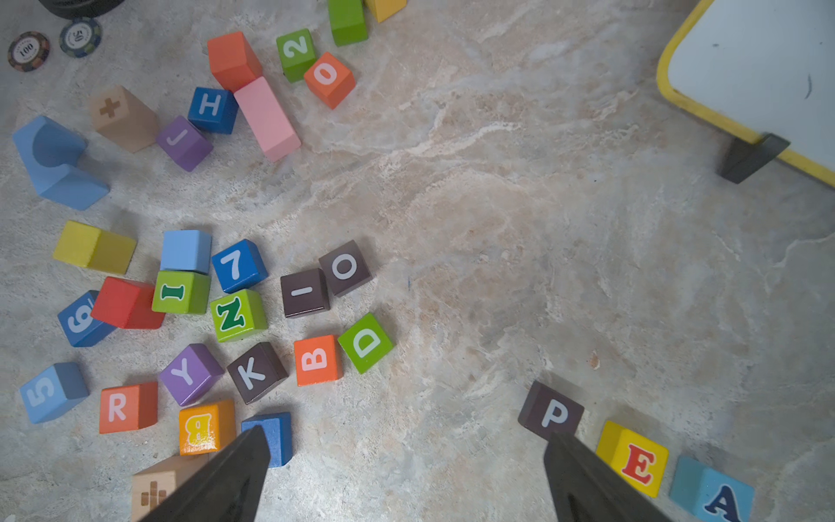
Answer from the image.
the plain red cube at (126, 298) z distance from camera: 212 mm
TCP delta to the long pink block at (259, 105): 125 mm left, 98 mm up and 217 mm forward
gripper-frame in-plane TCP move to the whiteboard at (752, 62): 216 mm right and 118 mm up
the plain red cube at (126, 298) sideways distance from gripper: 203 mm left
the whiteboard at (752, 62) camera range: 184 mm
